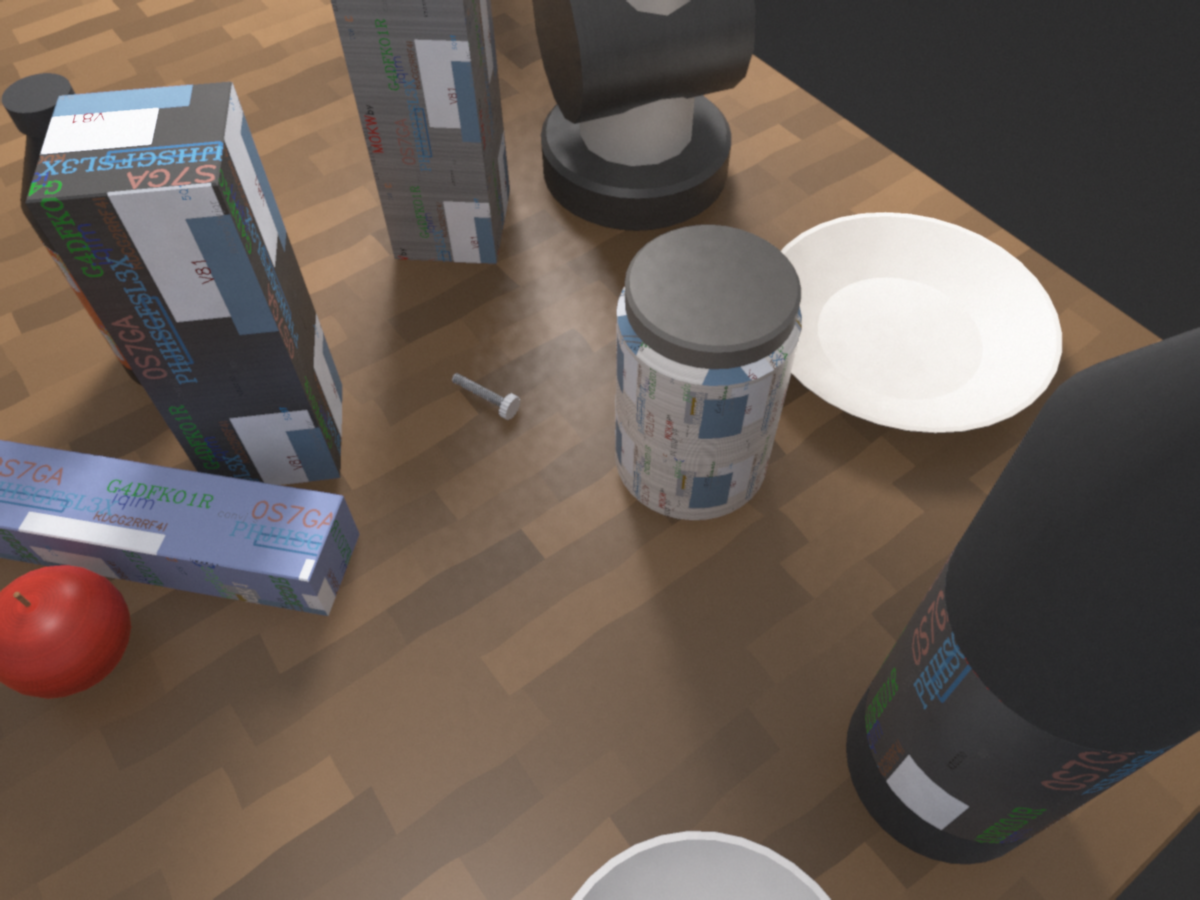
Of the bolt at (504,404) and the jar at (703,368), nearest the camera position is the jar.
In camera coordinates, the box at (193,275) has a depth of 15.3 inches.
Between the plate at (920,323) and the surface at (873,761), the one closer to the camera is the surface at (873,761).
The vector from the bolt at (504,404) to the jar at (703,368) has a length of 6.5 inches.
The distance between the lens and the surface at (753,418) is 17.1 inches.
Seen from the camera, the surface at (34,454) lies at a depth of 19.0 inches.
